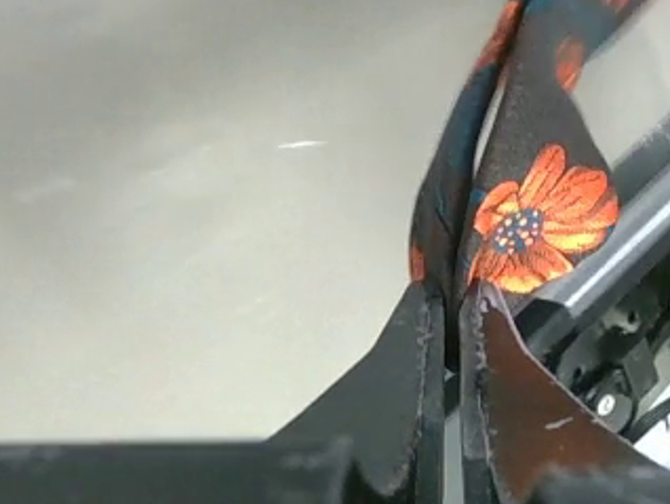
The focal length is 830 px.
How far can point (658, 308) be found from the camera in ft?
1.258

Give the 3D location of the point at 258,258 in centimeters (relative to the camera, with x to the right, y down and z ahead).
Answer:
(-2.4, 0.2, 27.5)

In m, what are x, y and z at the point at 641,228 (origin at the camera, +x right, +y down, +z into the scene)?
(0.145, -0.010, 0.376)

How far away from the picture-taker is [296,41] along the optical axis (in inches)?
10.37

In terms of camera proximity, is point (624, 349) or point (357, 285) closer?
point (357, 285)

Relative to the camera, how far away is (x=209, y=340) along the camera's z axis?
10.76 inches

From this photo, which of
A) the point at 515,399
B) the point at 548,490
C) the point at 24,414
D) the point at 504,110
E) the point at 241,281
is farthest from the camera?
the point at 241,281

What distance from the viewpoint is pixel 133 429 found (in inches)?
10.49

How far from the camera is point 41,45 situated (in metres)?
0.225

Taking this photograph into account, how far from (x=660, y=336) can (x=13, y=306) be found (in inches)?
11.35

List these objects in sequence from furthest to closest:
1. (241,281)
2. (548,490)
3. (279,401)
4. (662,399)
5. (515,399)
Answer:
(662,399) → (279,401) → (241,281) → (515,399) → (548,490)

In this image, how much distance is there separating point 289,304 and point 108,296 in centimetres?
6.1

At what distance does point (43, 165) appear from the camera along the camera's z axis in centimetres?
23.3

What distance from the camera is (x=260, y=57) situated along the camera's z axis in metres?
0.258

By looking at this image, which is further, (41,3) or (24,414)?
(24,414)

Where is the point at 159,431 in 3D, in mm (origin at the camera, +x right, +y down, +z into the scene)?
(-54, 56, 272)

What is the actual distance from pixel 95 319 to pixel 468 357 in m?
0.170

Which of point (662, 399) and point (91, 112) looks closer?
point (91, 112)

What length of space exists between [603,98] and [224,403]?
0.669ft

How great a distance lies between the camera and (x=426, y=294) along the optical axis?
0.134m

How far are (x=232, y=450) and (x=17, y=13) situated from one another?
211 mm

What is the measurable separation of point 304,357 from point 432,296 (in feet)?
0.546

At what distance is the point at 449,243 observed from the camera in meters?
0.135
